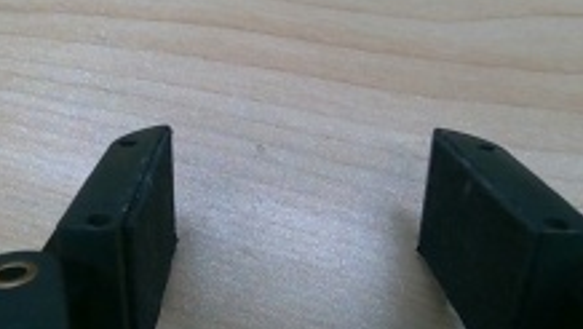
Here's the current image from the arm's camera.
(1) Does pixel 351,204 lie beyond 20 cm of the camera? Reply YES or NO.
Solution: NO
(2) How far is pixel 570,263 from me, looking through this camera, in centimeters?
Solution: Its depth is about 7.1 cm.
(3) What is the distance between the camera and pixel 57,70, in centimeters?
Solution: It's 12.7 cm away.
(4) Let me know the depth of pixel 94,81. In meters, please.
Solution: Around 0.127 m.
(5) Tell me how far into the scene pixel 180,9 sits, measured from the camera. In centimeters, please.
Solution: 13.8 cm, roughly.
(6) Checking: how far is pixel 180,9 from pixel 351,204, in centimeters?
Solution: About 6.3 cm.
